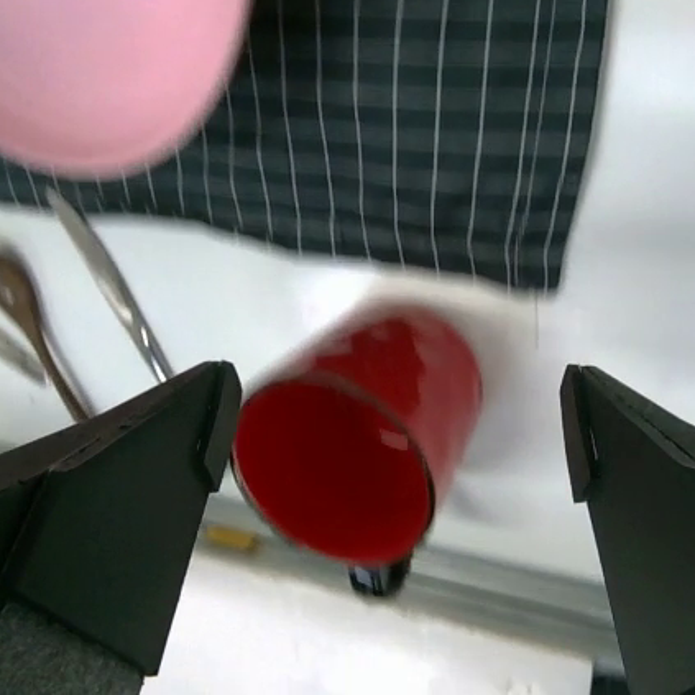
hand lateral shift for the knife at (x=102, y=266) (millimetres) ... left 174
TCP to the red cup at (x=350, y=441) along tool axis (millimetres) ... 62
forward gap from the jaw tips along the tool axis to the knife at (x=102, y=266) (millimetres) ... 161
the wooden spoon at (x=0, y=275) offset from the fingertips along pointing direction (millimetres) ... 169
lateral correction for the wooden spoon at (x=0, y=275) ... left
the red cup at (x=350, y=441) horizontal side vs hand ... left
